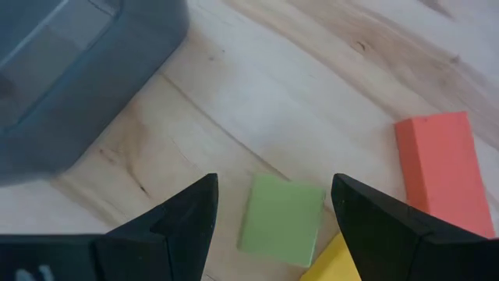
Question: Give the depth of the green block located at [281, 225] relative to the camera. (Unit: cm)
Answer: Around 12.2 cm.

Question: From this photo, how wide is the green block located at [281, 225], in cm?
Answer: Approximately 3.6 cm.

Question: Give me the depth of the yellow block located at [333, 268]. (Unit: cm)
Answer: Somewhere near 11.2 cm.

